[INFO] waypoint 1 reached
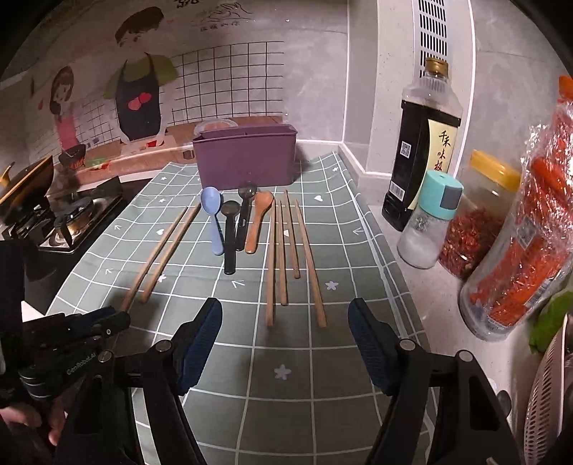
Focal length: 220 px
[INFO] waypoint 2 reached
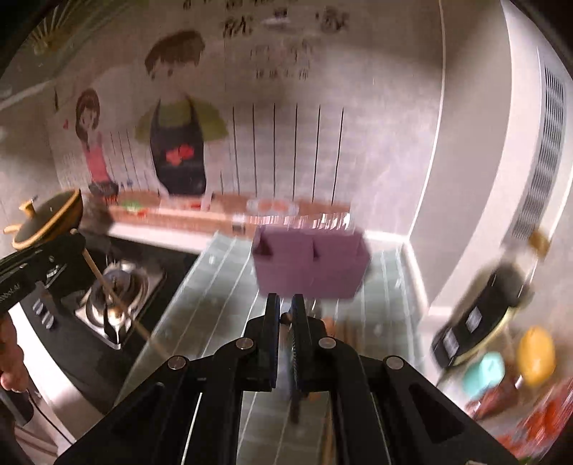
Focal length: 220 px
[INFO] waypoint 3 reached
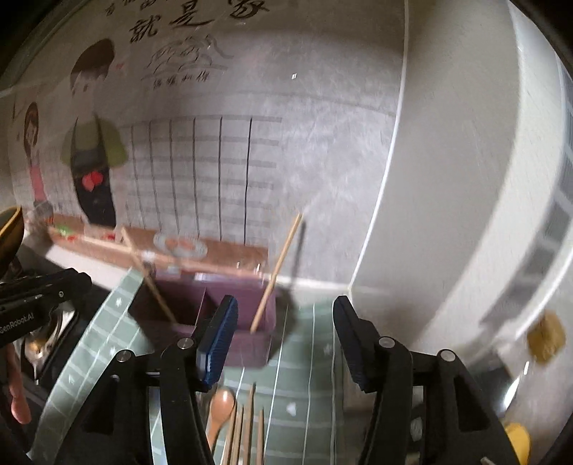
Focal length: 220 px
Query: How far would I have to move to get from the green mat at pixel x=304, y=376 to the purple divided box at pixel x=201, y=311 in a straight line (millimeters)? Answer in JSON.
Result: {"answer_mm": 172}
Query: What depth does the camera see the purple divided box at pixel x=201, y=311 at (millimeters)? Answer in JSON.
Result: {"answer_mm": 260}
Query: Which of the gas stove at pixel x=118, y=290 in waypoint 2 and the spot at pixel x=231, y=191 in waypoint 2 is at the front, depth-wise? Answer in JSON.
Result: {"answer": "gas stove at pixel x=118, y=290 in waypoint 2"}
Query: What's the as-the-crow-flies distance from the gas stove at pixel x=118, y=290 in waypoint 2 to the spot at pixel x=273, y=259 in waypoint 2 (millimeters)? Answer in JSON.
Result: {"answer_mm": 323}
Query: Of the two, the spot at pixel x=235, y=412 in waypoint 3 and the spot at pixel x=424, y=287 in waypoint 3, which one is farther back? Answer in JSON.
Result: {"answer": "spot at pixel x=235, y=412 in waypoint 3"}
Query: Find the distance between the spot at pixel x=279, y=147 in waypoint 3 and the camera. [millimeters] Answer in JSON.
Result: {"answer_mm": 258}
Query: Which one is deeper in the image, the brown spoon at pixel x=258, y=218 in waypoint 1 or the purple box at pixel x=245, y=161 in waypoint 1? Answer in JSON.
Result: {"answer": "purple box"}
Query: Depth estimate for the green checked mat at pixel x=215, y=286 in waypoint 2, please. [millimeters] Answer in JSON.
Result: {"answer_mm": 406}
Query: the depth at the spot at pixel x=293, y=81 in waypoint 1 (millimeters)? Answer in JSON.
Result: {"answer_mm": 396}
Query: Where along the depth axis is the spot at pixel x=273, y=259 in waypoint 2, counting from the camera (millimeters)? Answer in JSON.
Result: {"answer_mm": 326}
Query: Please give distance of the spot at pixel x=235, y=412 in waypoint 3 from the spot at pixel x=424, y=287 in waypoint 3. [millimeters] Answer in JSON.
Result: {"answer_mm": 265}
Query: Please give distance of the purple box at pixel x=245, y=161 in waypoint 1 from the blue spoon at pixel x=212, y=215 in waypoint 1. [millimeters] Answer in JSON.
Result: {"answer_mm": 117}
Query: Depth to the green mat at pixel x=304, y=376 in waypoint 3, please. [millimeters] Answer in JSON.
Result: {"answer_mm": 275}
